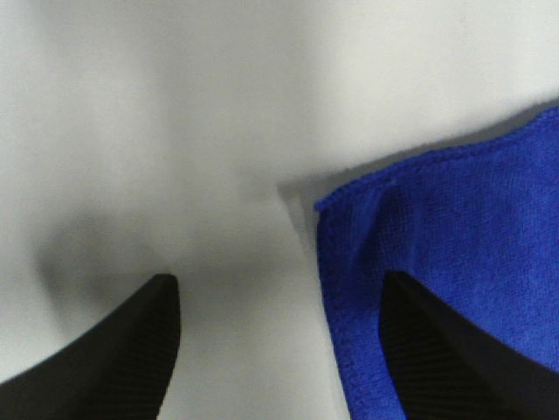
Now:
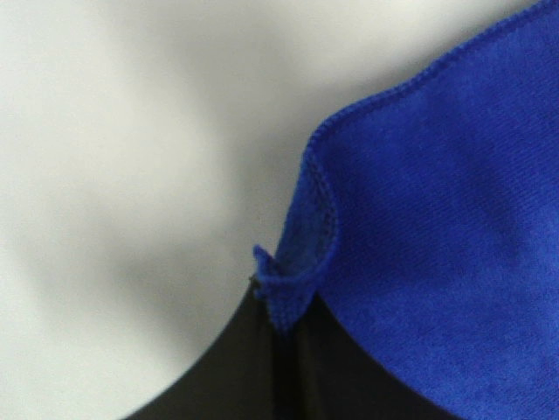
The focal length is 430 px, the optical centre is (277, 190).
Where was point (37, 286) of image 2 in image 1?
[143, 13]
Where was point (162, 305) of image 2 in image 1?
[296, 95]
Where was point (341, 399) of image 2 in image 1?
on the gripper
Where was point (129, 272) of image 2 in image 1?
[270, 36]
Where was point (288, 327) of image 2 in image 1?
on the gripper
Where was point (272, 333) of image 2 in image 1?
on the gripper
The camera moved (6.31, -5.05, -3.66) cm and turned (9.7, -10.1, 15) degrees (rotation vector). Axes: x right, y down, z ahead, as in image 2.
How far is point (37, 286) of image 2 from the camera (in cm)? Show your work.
In image 1: (143, 13)
Lens distortion: small
Without the rotation = (143, 13) rotated by (-9.7, 10.1, -15) degrees = (198, 125)
Parallax in x = 198 - 37 = 161 px
Pixels from centre = 198 - 277 = -79 px
Depth = (focal length × move right - pixels from centre × move ahead) / parallax = (430 × 6.31 - (-79) × (-3.66)) / 161 = (2713.3 - 289.14) / 161 = 2424.16 / 161 = 15.1 cm
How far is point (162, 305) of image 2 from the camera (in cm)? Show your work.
In image 1: (296, 95)
Lens distortion: small
Without the rotation = (296, 95) rotated by (-9.7, 10.1, -15) degrees = (355, 156)
Parallax in x = 355 - 162 = 193 px
Pixels from centre = 355 - 277 = 78 px
Depth = (focal length × move right - pixels from centre × move ahead) / parallax = (430 × 6.31 - 78 × (-3.66)) / 193 = (2713.3 - (-285.48)) / 193 = 2998.78 / 193 = 15.5 cm
